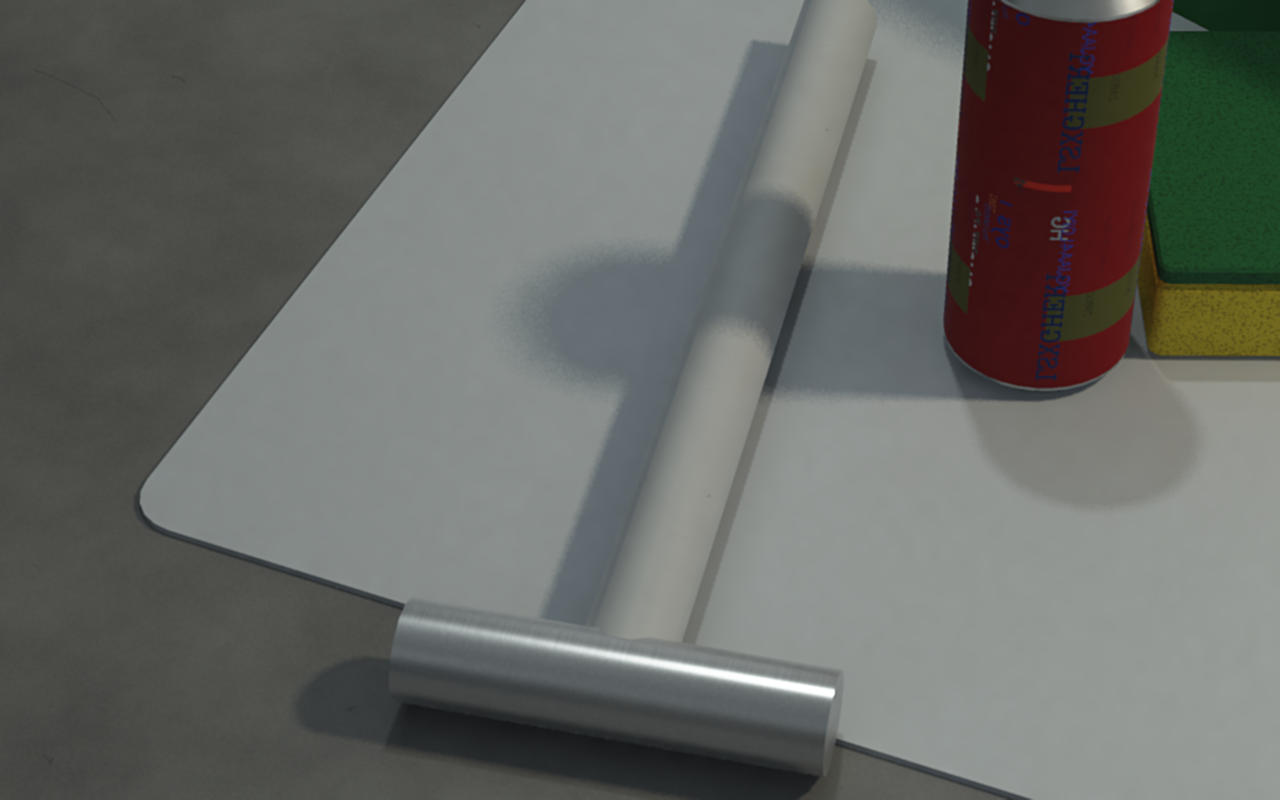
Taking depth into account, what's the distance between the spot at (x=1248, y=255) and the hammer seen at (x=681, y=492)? My estimate is 18.1 cm.
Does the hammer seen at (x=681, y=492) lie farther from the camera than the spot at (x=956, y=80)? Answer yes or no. No.
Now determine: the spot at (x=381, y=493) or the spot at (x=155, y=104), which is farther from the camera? I think the spot at (x=155, y=104).
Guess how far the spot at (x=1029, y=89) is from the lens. The spot at (x=1029, y=89) sits about 81.3 cm away.
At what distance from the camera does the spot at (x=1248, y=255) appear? 87.6 cm from the camera.
